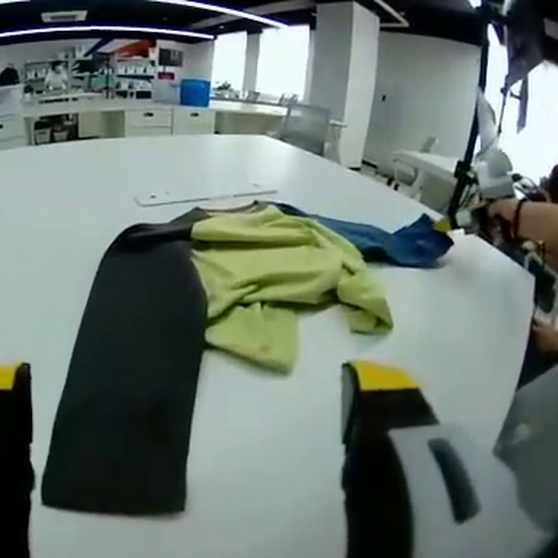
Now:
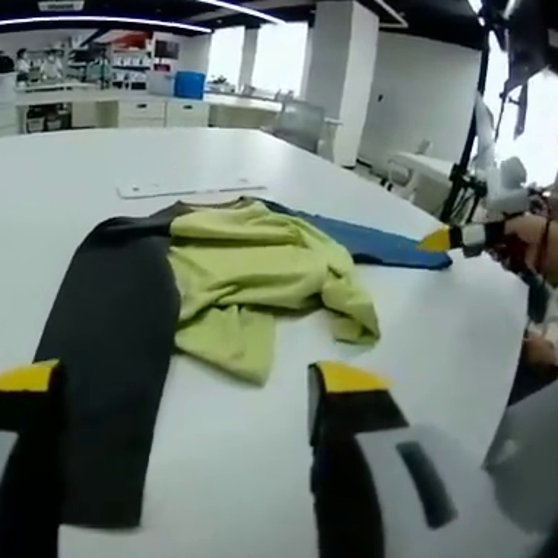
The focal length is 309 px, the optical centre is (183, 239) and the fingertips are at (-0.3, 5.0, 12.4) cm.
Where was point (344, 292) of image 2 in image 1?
[358, 288]
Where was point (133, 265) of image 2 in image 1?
[159, 268]
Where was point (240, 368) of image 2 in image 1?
[267, 360]
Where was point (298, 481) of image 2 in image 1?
[331, 478]
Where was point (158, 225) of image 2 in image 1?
[179, 231]
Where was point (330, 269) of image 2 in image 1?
[344, 266]
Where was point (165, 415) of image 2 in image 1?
[201, 407]
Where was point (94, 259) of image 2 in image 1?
[121, 264]
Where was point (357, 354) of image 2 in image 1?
[373, 343]
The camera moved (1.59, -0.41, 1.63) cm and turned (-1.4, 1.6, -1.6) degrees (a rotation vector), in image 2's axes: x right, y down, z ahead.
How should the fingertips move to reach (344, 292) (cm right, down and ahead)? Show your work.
Same point in image 1: (358, 288)
Lens distortion: too large to triangulate
Depth by eye ≈ 28.1 cm
Right of the camera ≈ 16.3 cm
Down from the camera ≈ 5.4 cm
Offset = (right, down, depth) - fingertips = (16.3, 5.4, 28.1) - (-0.3, 5.0, 12.4) = (16.6, 0.4, 15.7) cm
Would the fingertips close on that exact spot? no
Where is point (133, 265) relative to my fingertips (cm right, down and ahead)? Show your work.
Same point in image 1: (159, 268)
Lens distortion: small
Without the rotation = (159, 268) rotated by (1.4, -1.6, 1.6) degrees = (150, 260)
Disparity in x = 150 - 133 = 17 px
Pixels from centre = 150 - 183 = -33 px
Depth = (focal length × move right - pixels from centre × move ahead) / disparity = (309 × 1.59 - (-33) × 1.63) / 17 = (491.31 - (-53.79)) / 17 = 545.1 / 17 = 32.1 cm
Right of the camera = (x - centre x) × depth / focal length = (133 - 183) × 32.1 / 309 = -5.2 cm
Down from the camera = (y - centre y) × depth / focal length = (265 - 239) × 32.1 / 309 = 2.7 cm
Offset = (right, down, depth) - fingertips = (-5.2, 2.7, 32.1) - (-0.3, 5.0, 12.4) = (-4.9, -2.3, 19.7) cm
Would the fingertips close on that exact spot? no
